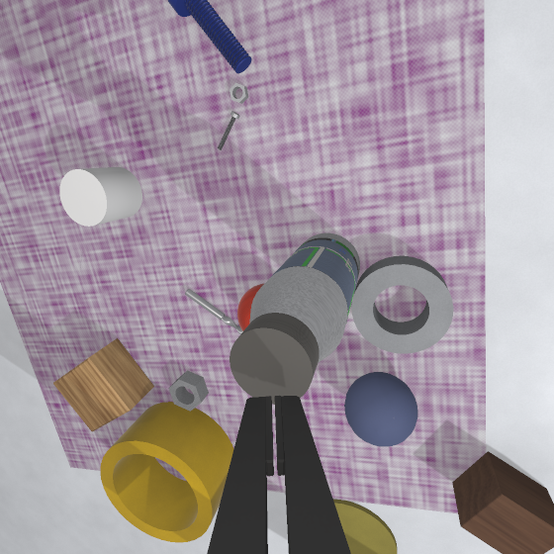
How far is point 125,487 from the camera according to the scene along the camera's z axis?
0.314 metres

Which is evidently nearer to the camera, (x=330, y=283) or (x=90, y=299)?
(x=330, y=283)

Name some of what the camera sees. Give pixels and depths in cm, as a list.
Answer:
- nut (233, 91): 22.5 cm
- ball (381, 409): 22.0 cm
- bottle (297, 319): 13.4 cm
- bolt (229, 129): 23.2 cm
- cylinder (100, 195): 23.4 cm

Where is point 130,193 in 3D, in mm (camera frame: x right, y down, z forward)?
(-101, -57, 255)

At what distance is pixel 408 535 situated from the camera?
0.973 ft

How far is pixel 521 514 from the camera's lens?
0.222 meters

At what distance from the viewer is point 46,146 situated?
0.278 meters

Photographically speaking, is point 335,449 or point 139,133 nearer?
point 139,133

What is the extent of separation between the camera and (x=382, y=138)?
8.37 inches

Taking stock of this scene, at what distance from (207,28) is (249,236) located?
0.122 meters

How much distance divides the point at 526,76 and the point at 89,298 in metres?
0.331

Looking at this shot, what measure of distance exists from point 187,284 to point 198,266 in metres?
0.018

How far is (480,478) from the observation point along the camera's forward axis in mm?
245

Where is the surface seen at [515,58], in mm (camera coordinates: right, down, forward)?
(119, -109, 186)

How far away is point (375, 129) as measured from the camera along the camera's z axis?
21.2 centimetres

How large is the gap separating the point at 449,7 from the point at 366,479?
311 millimetres

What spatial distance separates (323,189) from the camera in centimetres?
23.1

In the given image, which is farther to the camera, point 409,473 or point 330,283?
point 409,473
